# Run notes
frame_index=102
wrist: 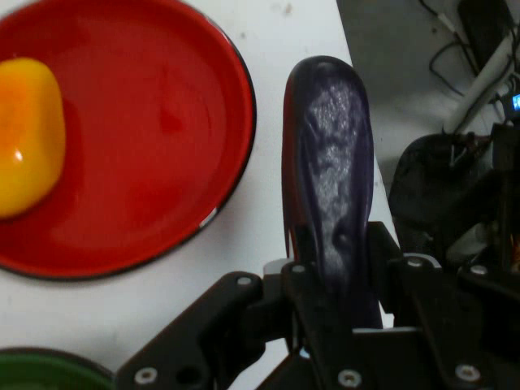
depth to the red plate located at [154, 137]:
39.2 cm
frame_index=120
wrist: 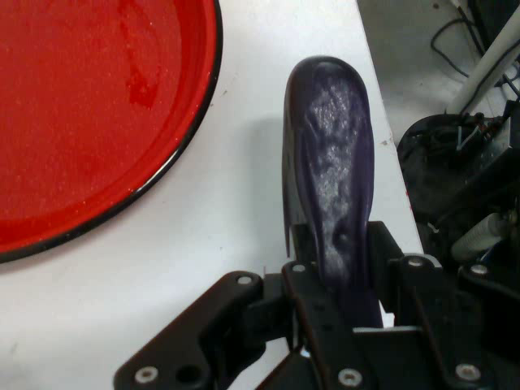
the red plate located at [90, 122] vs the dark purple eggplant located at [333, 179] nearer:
the dark purple eggplant
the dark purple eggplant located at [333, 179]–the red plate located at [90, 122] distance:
16.2 cm
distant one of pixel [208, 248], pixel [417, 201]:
pixel [417, 201]
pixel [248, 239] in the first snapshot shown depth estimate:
37.1 cm
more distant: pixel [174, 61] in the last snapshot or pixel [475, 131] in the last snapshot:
pixel [475, 131] in the last snapshot
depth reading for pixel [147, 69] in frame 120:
29.5 cm
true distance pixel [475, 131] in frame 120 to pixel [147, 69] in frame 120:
62.3 cm
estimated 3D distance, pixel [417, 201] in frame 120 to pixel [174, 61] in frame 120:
62.7 cm
